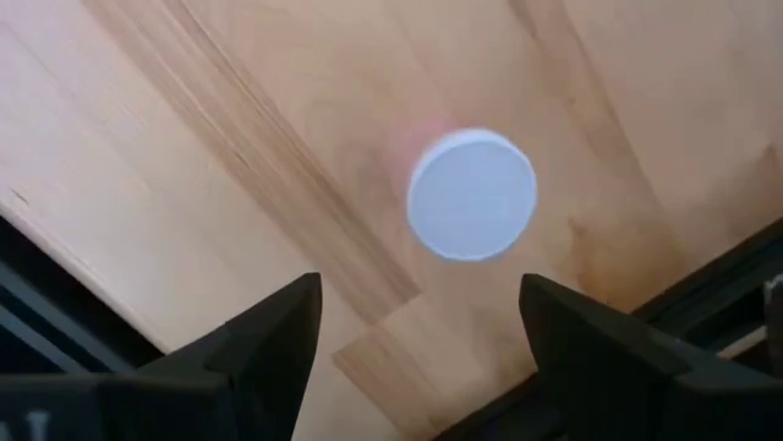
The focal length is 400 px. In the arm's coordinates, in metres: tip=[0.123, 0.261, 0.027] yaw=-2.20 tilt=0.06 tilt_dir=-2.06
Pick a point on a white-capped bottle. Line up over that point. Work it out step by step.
White-capped bottle: at (471, 195)
Spot straight below the gripper: (413, 235)
Offset right in the image ≈ 0.004 m
Offset up in the image ≈ 0.033 m
Image right, in the arm's axes = (cos(yaw), sin(yaw)) = (cos(-2.20), sin(-2.20)) = (-0.589, -0.808)
Image up, in the arm's axes = (-sin(yaw), cos(yaw)) = (0.808, -0.589)
Move = offset right × image right + offset up × image up = 0.004 × (-0.589, -0.808) + 0.033 × (0.808, -0.589) = (0.024, -0.023) m
New position = tip + move = (0.123, 0.261) + (0.024, -0.023) = (0.147, 0.238) m
Distance to move = √(0.024² + (-0.023)²) = 0.033 m
Lined up before moving (within 0.02 m)? 0.033 ≥ 0.02, so no
